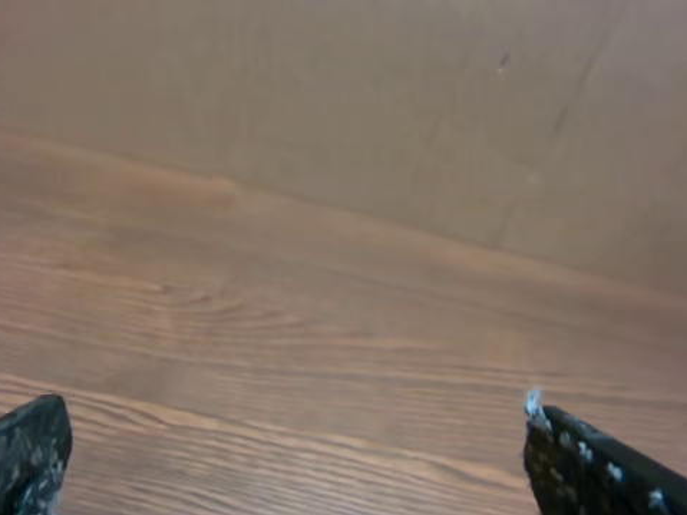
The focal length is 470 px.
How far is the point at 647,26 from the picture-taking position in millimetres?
549

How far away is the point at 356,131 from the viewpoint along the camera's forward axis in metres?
0.584

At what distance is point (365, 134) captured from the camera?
1.923 ft

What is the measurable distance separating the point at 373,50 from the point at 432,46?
2.65 inches

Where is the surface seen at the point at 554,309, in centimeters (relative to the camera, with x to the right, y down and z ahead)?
(24.2, 6.0, 55.8)

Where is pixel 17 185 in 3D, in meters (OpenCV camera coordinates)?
(-0.329, -0.073, 0.443)

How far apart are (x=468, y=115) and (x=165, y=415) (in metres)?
0.485

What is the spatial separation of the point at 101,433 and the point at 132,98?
43.1 cm

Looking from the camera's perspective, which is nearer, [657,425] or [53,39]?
[657,425]

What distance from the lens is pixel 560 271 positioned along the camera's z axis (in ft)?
2.171

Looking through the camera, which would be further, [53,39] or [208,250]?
[53,39]

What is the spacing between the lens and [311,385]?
0.338 m

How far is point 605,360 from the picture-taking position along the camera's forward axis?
0.493 meters

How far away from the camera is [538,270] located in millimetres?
645

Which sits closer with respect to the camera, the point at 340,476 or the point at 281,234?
the point at 340,476

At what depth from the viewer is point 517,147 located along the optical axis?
0.608m

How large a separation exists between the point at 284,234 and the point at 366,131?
0.573 ft

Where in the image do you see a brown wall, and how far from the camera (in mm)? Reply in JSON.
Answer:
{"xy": [420, 99], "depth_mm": 571}
